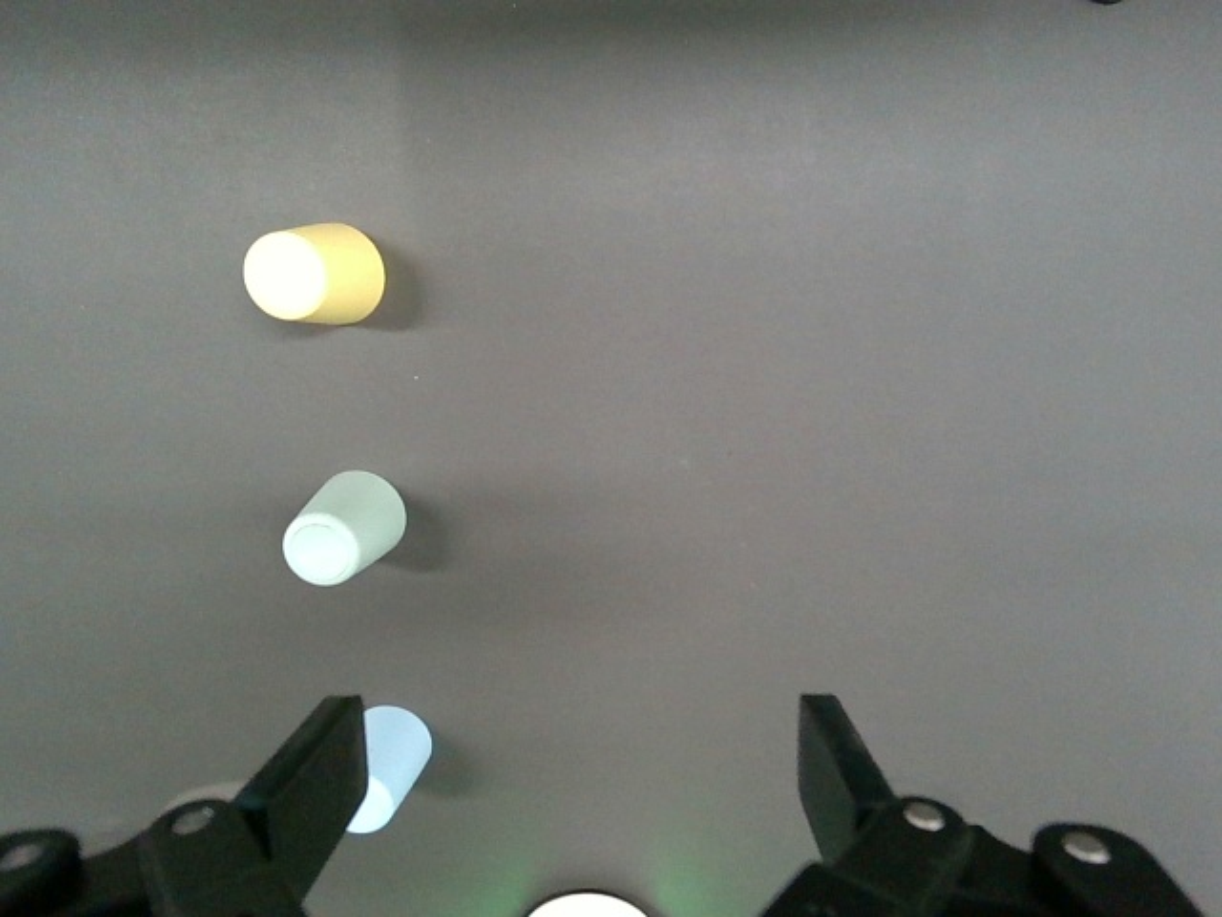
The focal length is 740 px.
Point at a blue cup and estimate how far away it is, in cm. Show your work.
Location: (386, 770)
Edges: (384, 826), (402, 707)
Size in pixels = sqrt((402 - 384)**2 + (826 - 707)**2) = 120 px
Actual size ~ 10.1 cm
Depth = focal length * actual size / size in pixels = 740 * 10.1 / 120 = 62.3 cm
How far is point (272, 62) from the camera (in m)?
0.525
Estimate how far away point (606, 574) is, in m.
0.624
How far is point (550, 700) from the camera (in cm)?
65.6
